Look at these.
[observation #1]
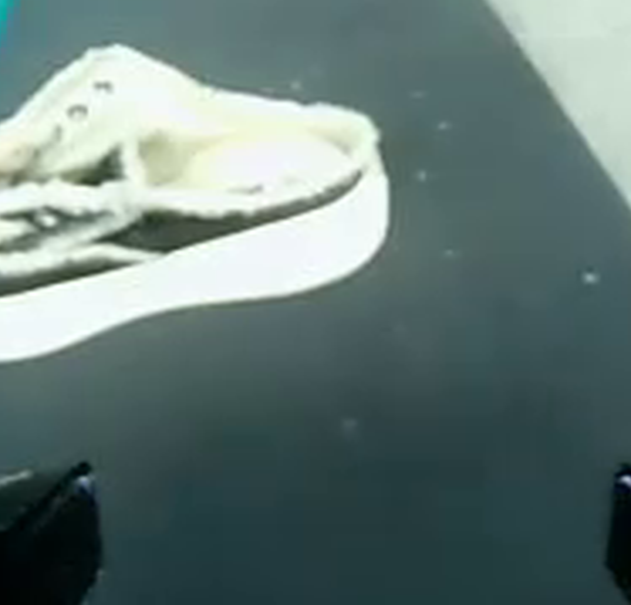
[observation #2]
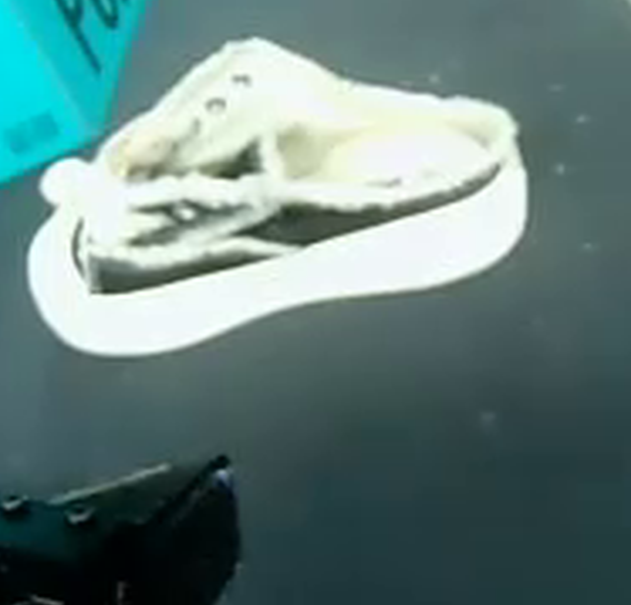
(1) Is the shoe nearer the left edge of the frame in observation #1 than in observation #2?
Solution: yes
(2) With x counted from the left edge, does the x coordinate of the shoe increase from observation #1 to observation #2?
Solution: yes
